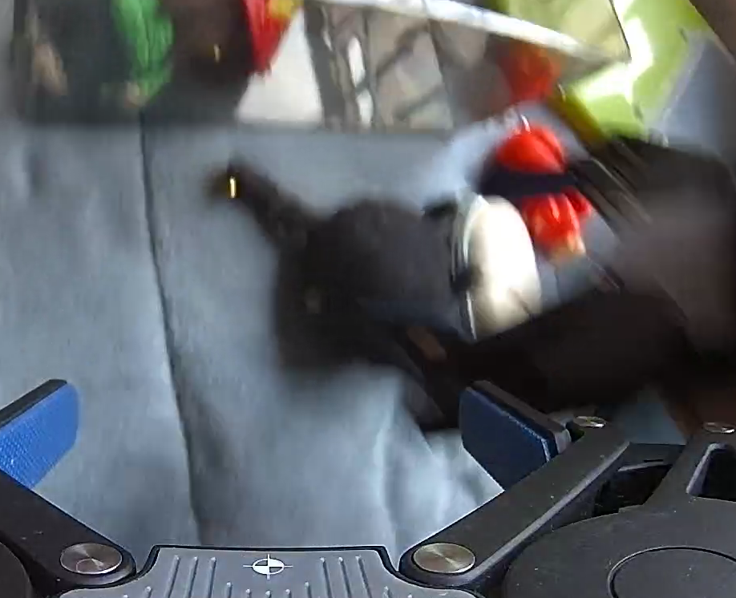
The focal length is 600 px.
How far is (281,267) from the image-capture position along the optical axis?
0.301m

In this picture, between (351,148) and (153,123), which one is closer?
(153,123)

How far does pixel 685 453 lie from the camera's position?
92 mm

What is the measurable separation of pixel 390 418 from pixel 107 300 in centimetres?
16.1

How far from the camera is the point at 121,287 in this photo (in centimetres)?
25.7

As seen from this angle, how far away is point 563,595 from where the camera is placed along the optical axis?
60mm

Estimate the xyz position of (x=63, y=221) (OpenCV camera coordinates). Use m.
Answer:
(-0.138, -0.034, 0.246)

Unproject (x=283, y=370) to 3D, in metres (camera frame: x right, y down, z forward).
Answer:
(-0.041, 0.036, 0.295)

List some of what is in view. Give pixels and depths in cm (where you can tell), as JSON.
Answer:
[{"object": "black plush toy", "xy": [361, 263]}, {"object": "green toy", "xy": [141, 30]}, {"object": "small red toy", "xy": [554, 221], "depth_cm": 34.2}]

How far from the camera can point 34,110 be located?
23.7 centimetres

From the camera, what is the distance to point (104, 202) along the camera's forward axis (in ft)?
0.844

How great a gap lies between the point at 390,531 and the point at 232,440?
107 mm

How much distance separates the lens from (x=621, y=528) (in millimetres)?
71

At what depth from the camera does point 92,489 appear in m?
0.239

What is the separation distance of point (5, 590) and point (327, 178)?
28.7cm

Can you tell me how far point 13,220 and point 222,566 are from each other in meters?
0.230

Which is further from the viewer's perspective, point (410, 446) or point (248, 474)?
point (410, 446)

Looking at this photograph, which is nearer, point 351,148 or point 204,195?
point 204,195
